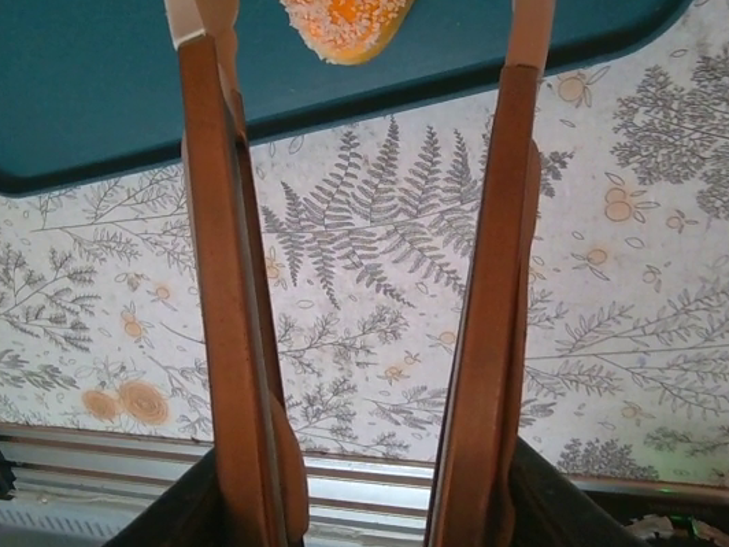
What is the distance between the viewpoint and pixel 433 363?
1.002ft

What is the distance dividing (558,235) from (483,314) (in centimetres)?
19.4

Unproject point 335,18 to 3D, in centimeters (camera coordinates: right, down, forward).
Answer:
(-1.1, -9.2, 19.2)

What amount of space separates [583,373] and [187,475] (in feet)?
0.840

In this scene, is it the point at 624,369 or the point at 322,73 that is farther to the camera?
the point at 624,369

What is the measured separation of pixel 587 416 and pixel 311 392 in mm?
163

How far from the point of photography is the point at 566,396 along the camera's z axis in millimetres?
295

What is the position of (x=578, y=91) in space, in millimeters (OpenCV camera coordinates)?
(90, -77, 225)

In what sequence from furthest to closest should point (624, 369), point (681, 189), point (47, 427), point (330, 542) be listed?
1. point (47, 427)
2. point (330, 542)
3. point (624, 369)
4. point (681, 189)

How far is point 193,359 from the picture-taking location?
34.8 cm

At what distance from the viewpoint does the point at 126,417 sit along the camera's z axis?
0.392 meters

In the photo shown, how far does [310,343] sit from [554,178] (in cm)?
16.4

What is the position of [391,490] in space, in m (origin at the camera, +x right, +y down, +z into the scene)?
(0.018, 0.145, 0.356)

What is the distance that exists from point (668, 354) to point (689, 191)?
0.282ft

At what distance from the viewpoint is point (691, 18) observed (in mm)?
205

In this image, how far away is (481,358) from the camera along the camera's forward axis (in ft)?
0.252

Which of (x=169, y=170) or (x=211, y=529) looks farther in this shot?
(x=169, y=170)

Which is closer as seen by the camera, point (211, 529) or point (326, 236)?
point (211, 529)

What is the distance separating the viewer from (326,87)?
0.244 metres

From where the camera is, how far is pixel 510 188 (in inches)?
3.20

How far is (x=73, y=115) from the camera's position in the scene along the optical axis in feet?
0.924

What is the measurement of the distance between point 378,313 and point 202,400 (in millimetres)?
151

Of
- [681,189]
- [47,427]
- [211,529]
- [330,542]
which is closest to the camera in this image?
[211,529]
